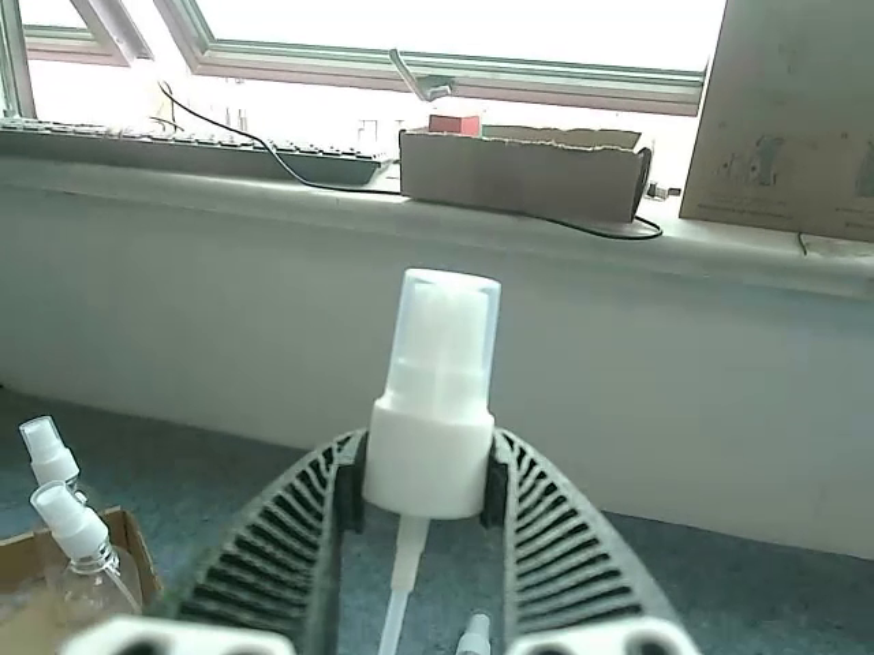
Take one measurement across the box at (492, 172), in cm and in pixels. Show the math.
Real size ≈ 17.7 cm
Endpoints: (402, 169), (646, 179)
Size in the image = √((646 − 402)² + (179 − 169)²) = 244 px
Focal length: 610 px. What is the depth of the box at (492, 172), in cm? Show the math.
Distance from the camera = focal length × real size ÷ size in the image = 610 × 17.7 ÷ 244 = 44.2 cm
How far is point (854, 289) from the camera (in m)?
0.420
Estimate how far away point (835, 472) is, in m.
0.500
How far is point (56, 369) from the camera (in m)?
0.675
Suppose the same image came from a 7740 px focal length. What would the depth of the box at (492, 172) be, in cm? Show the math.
Distance from the camera = focal length × real size ÷ size in the image = 7740 × 17.7 ÷ 244 = 561.5 cm
